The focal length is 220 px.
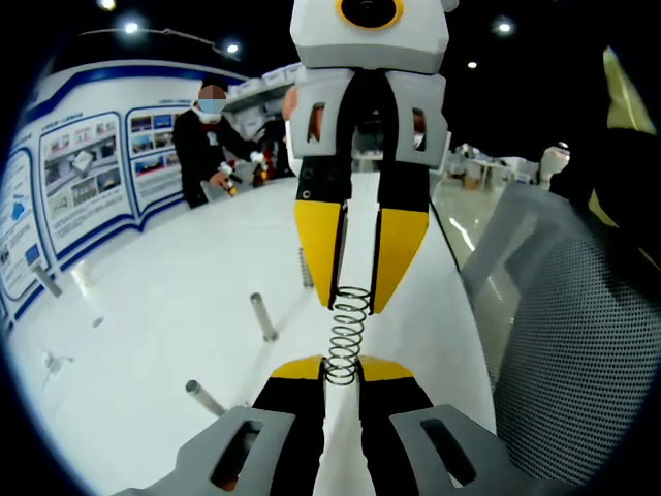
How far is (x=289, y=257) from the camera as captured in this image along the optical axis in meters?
0.392

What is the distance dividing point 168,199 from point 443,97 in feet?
8.310

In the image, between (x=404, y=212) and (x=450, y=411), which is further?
(x=404, y=212)

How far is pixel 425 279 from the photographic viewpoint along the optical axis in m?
0.297

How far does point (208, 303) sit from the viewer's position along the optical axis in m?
0.282

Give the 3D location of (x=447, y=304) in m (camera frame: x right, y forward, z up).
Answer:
(0.140, 0.245, -0.063)

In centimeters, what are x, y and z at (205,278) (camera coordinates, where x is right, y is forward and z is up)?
(-23.8, 34.6, -4.5)

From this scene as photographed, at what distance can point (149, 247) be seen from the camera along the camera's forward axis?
55.4cm

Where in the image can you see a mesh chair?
[559, 341]

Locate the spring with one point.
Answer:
(345, 337)

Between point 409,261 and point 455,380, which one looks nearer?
point 409,261

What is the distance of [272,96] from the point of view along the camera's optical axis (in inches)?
81.92

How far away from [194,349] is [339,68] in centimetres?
29.4

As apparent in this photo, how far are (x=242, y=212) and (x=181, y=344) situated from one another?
64.8 cm

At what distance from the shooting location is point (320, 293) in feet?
0.316

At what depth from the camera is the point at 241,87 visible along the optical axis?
1.860 metres

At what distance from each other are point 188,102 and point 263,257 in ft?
8.761

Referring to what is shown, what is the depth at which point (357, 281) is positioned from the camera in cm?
31.0

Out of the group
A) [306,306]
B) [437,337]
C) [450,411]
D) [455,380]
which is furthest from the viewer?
[306,306]
